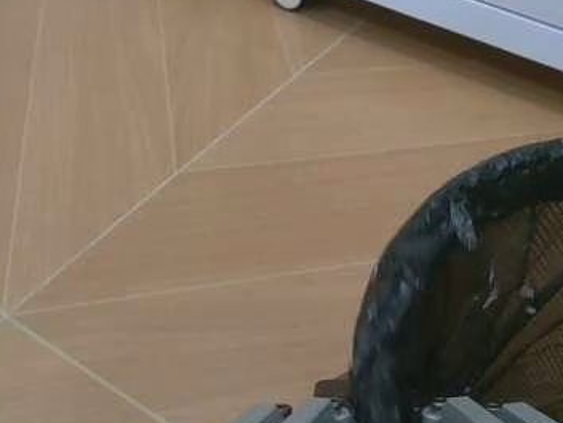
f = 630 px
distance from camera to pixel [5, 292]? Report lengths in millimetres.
Its depth is about 526 millimetres.
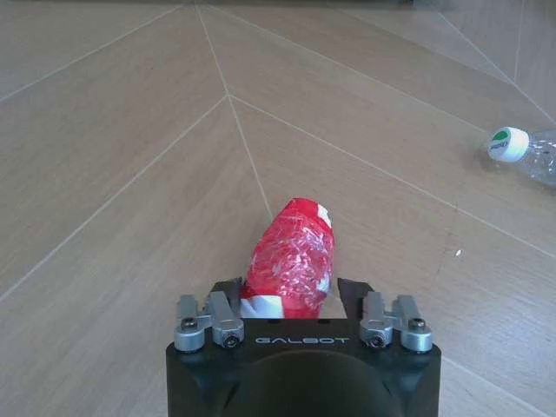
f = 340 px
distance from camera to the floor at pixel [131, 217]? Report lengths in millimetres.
Its depth is about 248 millimetres.
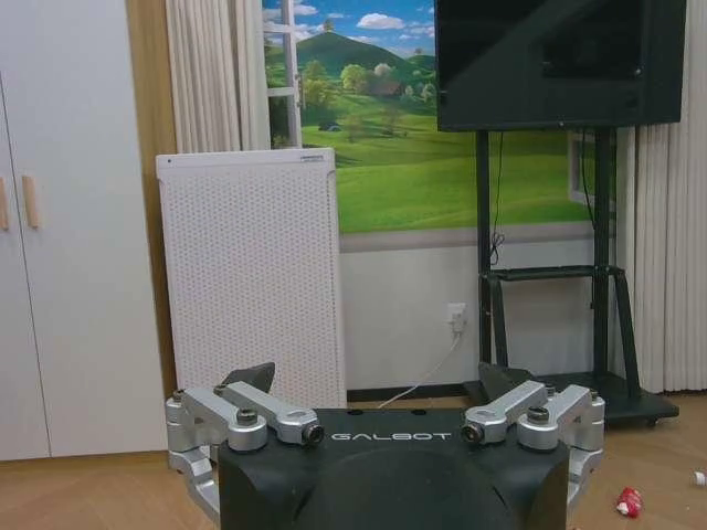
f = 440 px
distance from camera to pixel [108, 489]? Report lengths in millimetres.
Its depth is about 1424 millimetres.
